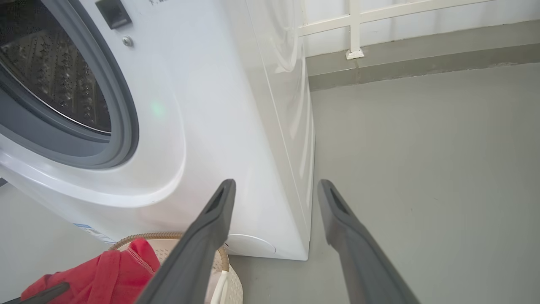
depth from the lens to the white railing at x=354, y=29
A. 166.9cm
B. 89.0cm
B. 89.0cm
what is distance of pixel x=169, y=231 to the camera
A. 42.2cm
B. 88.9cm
A. 42.2cm
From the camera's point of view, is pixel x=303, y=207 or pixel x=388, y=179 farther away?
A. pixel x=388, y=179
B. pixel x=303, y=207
A. pixel x=388, y=179
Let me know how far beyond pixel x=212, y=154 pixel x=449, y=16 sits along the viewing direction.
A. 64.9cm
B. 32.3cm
A. 64.9cm
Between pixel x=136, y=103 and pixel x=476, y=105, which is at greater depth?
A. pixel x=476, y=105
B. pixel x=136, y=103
A. pixel x=476, y=105
